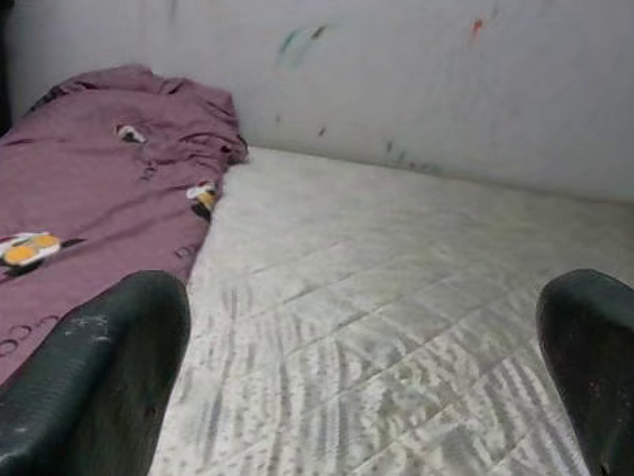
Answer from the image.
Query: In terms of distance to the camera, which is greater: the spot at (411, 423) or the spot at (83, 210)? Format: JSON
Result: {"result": "spot at (83, 210)"}
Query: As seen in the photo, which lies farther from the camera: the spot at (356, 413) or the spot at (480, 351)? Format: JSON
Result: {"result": "spot at (480, 351)"}
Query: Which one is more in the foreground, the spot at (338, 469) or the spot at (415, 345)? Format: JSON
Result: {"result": "spot at (338, 469)"}
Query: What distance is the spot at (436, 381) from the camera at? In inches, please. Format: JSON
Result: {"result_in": 28.0}
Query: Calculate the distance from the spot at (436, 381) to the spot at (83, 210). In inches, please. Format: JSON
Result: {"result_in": 24.4}
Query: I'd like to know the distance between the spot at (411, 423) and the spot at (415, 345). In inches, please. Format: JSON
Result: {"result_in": 6.2}
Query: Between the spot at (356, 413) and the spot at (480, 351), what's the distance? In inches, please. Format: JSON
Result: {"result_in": 9.7}
